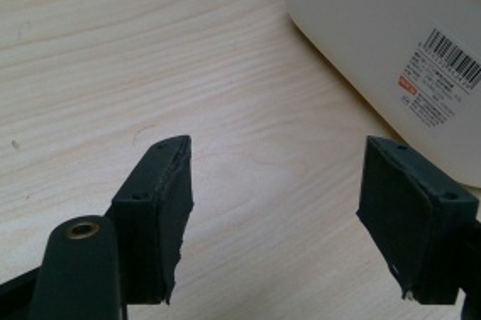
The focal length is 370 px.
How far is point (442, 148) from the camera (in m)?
0.154
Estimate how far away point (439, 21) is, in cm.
12.9
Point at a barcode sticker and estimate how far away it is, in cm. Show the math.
Location: (442, 75)
Edge pixels: (411, 58), (464, 102)
Span in the image = √((464 - 411)² + (102 - 58)²) = 69 px
Real span ≈ 2.6 cm
Depth = focal length · real span / span in the image = 370 · 2.6 / 69 = 13.9 cm
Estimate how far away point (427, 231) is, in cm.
7.4
